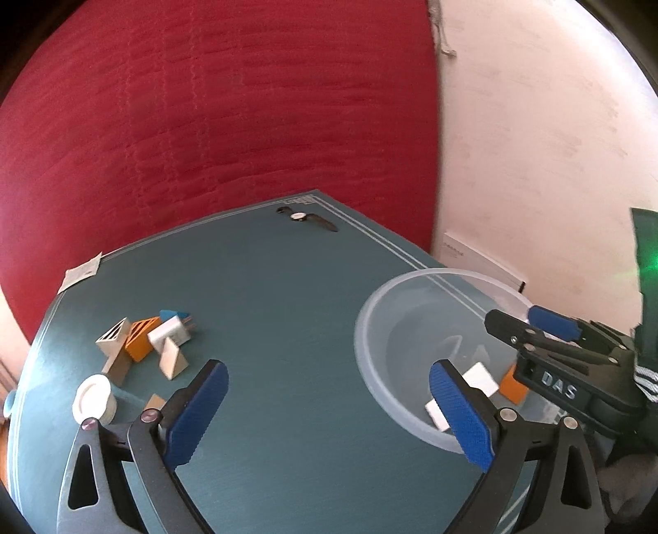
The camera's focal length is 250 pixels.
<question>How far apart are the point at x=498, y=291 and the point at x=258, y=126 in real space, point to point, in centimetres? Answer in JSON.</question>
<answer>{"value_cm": 63.1}</answer>
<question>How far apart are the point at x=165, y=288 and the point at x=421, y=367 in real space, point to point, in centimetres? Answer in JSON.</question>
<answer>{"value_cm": 38.4}</answer>
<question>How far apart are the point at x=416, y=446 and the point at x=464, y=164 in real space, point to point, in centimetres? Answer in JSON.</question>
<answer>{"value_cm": 91.3}</answer>
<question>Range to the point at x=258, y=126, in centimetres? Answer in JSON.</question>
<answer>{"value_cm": 53.4}</answer>
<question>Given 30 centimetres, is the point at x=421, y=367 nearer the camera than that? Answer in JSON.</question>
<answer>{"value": true}</answer>
